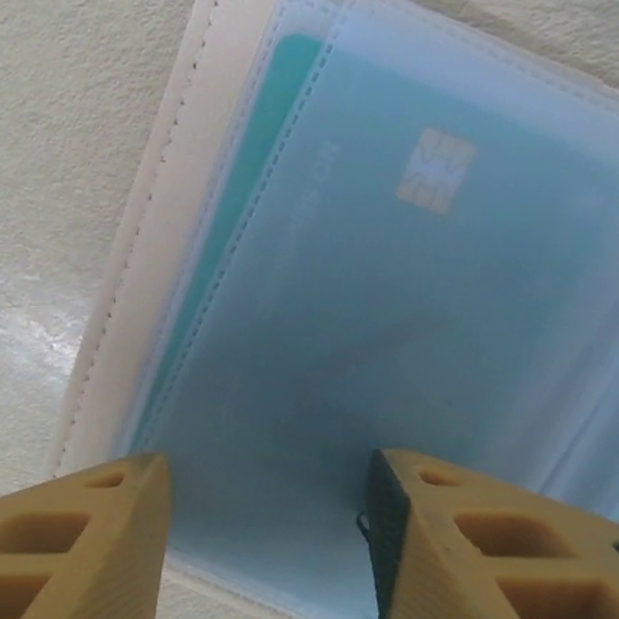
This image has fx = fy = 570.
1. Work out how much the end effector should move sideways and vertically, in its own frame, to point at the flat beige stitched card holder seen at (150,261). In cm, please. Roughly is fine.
Left 2 centimetres, up 3 centimetres
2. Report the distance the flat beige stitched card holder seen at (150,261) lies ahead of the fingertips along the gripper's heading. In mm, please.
19 millimetres
